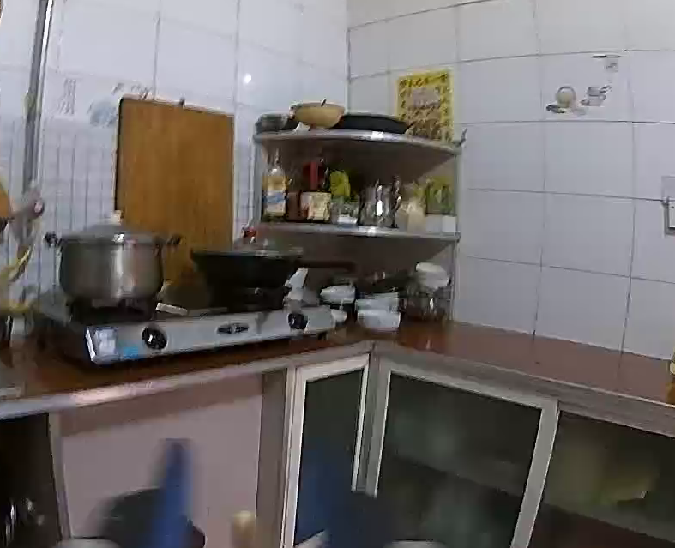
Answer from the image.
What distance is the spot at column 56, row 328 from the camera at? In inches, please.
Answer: Around 40.2 inches.
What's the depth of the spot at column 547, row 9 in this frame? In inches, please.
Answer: Around 64.6 inches.
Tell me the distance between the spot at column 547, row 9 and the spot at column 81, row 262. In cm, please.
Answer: Around 172.8 centimeters.
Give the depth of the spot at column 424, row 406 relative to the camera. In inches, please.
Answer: Around 54.7 inches.
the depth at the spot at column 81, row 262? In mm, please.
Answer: Around 1051 millimeters.
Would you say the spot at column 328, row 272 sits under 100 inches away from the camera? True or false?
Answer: True.
